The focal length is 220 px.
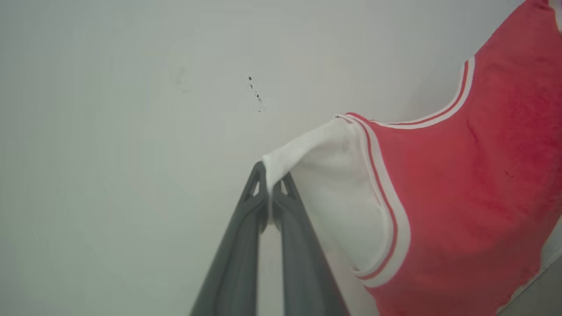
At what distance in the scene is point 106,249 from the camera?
0.952 feet

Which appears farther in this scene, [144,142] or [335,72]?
[335,72]

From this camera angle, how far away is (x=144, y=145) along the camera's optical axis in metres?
0.322

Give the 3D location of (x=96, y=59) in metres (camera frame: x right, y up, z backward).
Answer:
(-0.274, 0.135, -0.304)

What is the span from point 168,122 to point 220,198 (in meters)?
0.143

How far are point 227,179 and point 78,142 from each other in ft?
0.719

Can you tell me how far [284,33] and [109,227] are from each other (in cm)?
39.7

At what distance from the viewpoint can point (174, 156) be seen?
32.8cm

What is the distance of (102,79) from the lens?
0.306m

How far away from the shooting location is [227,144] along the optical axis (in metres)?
0.351

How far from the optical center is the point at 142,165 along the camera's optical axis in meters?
0.316

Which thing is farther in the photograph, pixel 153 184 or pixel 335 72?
pixel 335 72

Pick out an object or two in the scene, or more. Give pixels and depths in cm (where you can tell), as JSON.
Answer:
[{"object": "pale wall", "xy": [131, 131], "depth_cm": 31.8}, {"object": "garment", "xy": [461, 202]}]

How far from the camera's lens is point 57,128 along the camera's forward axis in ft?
0.956

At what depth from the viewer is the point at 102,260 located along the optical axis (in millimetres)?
292

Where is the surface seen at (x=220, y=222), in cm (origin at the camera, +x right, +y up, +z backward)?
(-9.1, -10.7, -31.8)

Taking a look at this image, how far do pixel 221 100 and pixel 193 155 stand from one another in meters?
0.100
